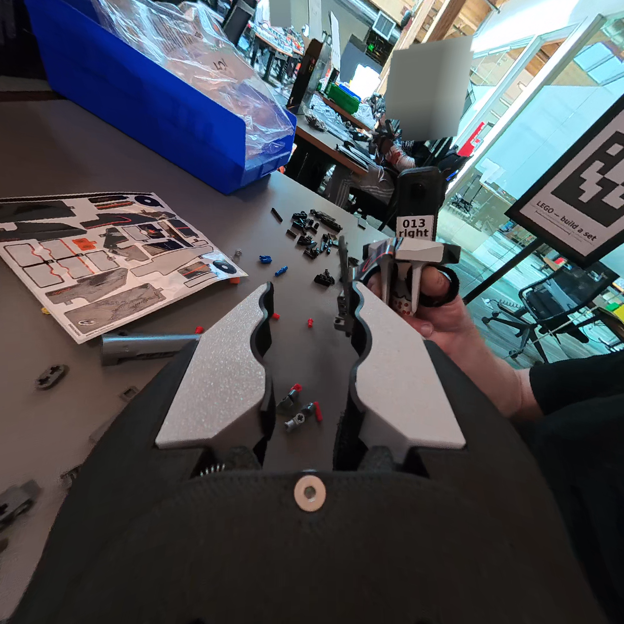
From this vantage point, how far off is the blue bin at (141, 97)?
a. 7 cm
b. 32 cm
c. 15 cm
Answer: b
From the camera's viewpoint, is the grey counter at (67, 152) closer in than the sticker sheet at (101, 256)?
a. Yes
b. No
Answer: b
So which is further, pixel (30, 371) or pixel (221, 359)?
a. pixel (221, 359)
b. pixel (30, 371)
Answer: b
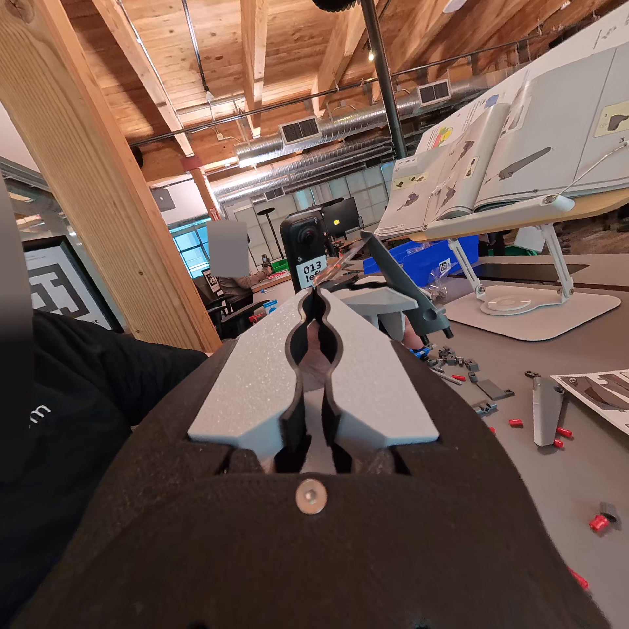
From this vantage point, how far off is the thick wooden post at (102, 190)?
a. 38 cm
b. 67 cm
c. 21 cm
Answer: b
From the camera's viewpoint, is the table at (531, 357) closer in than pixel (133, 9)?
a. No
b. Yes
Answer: b
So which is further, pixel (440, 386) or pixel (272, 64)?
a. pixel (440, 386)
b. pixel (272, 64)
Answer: b
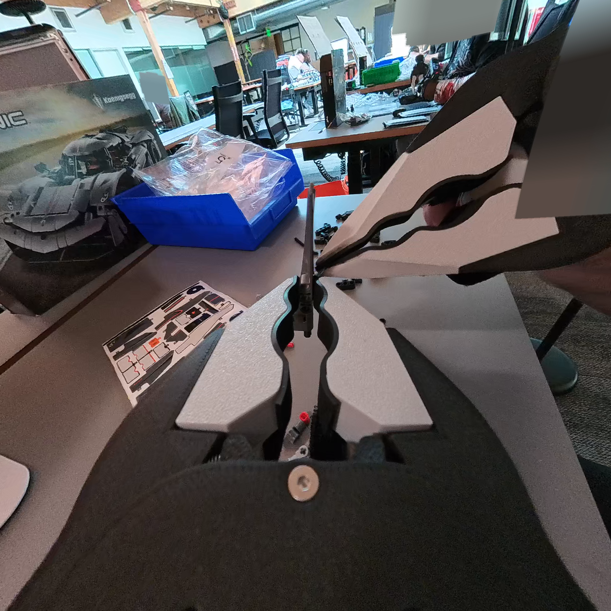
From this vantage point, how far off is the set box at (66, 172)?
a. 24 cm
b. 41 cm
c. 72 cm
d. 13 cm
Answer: b
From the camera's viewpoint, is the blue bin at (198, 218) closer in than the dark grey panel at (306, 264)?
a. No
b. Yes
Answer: a
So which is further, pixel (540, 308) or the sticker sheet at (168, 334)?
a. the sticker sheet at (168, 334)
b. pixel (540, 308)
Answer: b
